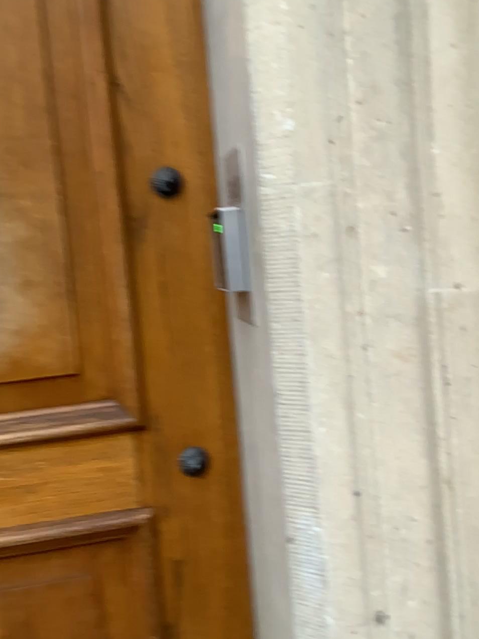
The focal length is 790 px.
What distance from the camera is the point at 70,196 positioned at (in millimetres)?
1133

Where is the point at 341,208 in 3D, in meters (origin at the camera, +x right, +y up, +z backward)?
(0.10, 0.11, -0.80)

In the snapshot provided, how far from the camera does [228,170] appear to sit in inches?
36.5

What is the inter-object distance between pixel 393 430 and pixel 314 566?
17 centimetres

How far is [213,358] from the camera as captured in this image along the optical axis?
117 cm

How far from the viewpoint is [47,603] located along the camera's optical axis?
118cm

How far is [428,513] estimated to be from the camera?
2.73ft

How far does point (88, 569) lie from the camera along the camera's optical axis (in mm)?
1189

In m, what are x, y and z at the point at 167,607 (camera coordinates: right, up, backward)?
(-0.10, -0.42, -1.19)

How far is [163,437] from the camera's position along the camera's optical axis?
117 centimetres

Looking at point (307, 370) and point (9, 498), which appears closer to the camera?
point (307, 370)

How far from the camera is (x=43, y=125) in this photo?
43.9 inches

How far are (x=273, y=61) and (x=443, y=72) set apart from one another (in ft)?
0.56

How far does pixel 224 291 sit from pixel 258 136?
0.25 m

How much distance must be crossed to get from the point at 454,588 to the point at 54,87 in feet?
2.70

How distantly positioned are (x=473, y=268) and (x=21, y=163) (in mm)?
647

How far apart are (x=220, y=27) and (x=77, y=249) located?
38cm

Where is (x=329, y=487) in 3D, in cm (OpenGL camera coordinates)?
(9, -17, -83)

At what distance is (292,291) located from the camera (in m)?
0.81
